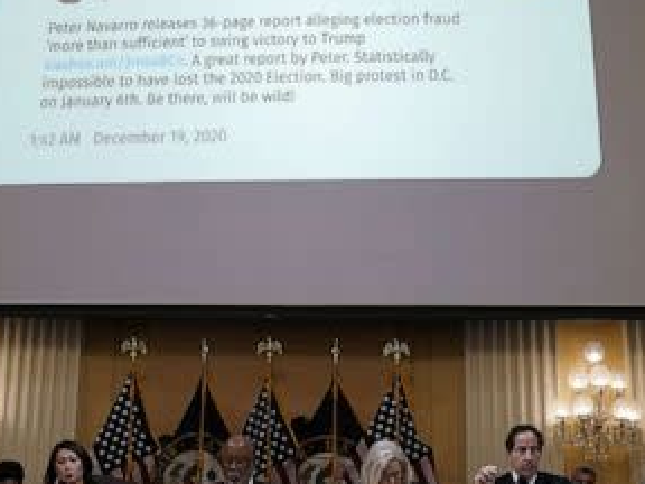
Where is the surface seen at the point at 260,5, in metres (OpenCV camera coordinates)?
(-0.37, -1.42, 7.43)

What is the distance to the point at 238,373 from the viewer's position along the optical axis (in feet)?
24.5

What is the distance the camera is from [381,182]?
279 inches

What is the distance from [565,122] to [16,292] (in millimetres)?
3318

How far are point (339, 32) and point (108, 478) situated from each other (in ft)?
9.57

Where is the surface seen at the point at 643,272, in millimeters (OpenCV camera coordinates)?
(1779, 168, 6942)

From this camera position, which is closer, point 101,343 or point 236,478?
point 236,478

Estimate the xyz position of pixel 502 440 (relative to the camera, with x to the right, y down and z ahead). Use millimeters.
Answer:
(1044, 1150, 7217)

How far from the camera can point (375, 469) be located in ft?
17.0

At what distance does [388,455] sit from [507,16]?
320 cm

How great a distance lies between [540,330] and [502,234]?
2.41 ft

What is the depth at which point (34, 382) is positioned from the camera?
7.42 metres

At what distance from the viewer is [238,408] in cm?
742

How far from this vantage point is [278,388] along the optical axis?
7.42 m

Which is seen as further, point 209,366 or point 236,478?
point 209,366

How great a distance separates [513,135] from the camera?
7.13m

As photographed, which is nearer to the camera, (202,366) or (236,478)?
(236,478)

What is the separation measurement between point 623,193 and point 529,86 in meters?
0.82

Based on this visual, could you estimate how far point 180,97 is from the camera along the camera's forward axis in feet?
23.8

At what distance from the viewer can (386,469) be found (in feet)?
17.0

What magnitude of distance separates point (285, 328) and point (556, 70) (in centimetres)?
221
